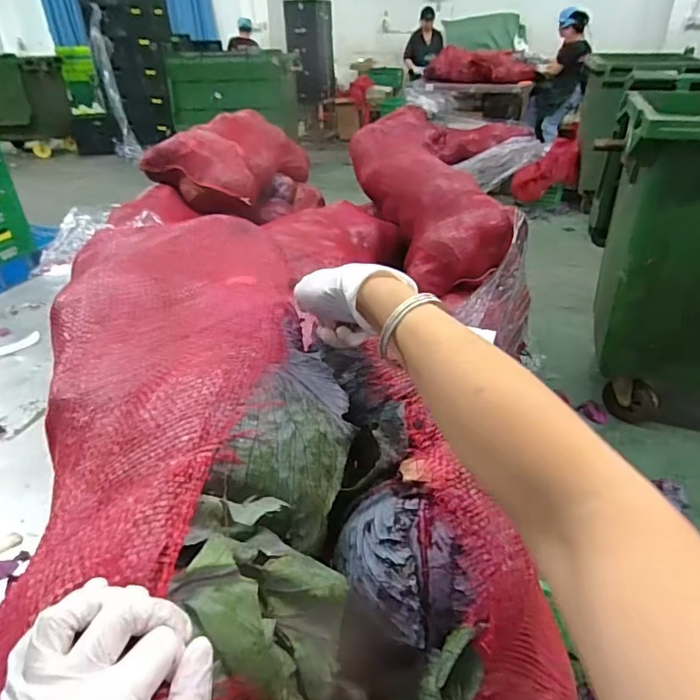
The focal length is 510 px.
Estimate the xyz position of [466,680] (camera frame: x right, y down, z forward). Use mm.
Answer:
(75, 212, 324)

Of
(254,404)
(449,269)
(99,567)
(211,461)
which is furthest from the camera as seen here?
(449,269)

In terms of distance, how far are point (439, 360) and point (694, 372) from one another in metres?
1.736

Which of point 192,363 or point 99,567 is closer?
point 99,567

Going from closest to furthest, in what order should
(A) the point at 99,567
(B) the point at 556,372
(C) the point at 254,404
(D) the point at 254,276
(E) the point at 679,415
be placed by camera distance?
(A) the point at 99,567 → (C) the point at 254,404 → (D) the point at 254,276 → (E) the point at 679,415 → (B) the point at 556,372

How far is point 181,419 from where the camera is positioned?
0.357m

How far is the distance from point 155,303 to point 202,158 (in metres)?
1.381

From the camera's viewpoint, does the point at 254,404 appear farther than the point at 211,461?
Yes

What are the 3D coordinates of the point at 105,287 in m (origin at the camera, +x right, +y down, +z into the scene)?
(-0.275, -0.070, 0.568)

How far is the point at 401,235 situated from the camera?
1765 millimetres

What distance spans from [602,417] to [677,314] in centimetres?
49.0

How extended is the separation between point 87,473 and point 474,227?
131.1 cm

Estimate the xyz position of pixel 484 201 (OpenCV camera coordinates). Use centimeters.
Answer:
(39.4, -43.4, 148.1)

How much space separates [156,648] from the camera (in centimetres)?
23.6

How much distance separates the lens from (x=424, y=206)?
152.6 cm

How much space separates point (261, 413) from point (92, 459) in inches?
5.03

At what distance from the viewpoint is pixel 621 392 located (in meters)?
1.783

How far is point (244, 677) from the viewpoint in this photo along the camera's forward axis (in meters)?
0.268

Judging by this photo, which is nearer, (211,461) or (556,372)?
(211,461)

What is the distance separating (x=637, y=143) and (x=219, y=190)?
51.04 inches

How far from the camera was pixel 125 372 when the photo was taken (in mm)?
445

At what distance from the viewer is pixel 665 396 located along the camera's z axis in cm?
172.0

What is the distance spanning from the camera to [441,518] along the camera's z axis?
0.362 metres
